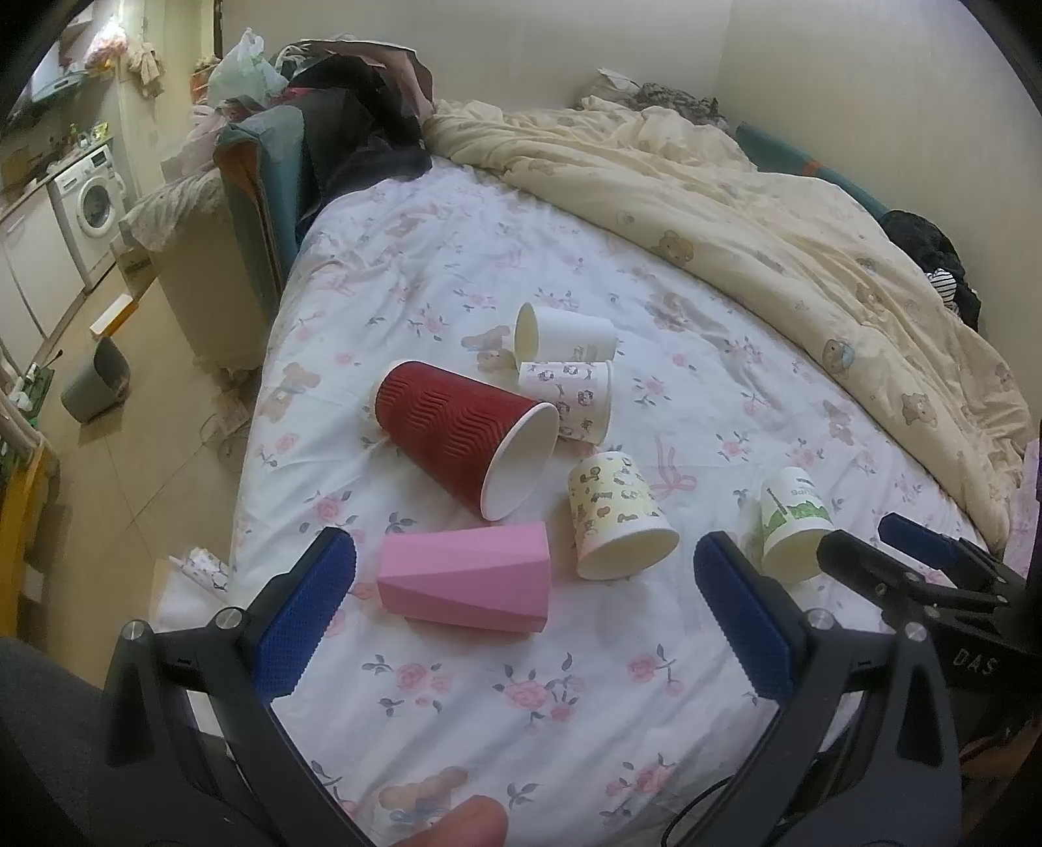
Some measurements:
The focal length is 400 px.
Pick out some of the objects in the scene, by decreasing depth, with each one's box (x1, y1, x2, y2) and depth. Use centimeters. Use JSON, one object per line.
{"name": "black cloth", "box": [289, 55, 431, 238], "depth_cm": 72.2}
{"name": "plain white paper cup", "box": [514, 303, 617, 362], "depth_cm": 33.1}
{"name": "plain white paper cup", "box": [518, 362, 613, 444], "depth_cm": 29.5}
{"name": "plain white paper cup", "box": [480, 403, 559, 521], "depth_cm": 28.3}
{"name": "plain white paper cup", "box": [759, 467, 836, 586], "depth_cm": 24.4}
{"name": "red paper cup", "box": [374, 361, 559, 521], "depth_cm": 23.2}
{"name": "plain white paper cup", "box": [569, 451, 679, 580], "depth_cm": 22.4}
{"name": "pink cup", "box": [377, 522, 550, 632], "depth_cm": 19.9}

